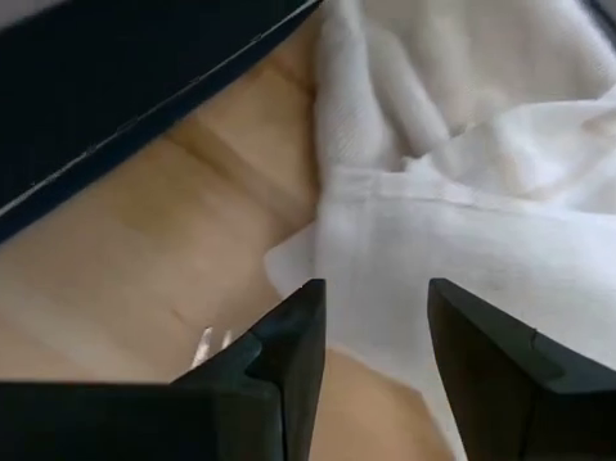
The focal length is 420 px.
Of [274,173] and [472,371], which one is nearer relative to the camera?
[472,371]

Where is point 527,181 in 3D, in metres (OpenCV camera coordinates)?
(0.079, -0.017, 0.143)

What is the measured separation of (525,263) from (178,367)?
0.390ft

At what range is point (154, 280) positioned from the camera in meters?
0.142

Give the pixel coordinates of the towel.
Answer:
(497, 244)

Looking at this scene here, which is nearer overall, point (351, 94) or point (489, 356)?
point (489, 356)

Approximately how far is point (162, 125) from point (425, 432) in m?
0.150

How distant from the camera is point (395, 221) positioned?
142 millimetres

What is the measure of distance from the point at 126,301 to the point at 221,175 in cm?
5.3

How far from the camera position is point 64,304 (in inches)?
5.24

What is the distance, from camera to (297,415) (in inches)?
2.63

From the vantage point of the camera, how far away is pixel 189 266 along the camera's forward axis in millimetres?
146

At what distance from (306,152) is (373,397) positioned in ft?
0.323

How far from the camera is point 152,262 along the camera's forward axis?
0.469 feet

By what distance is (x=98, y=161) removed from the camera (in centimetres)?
14.1

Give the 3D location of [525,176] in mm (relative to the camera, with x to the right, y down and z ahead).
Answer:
(78, -19, 143)

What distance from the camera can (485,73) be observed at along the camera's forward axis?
18.5cm
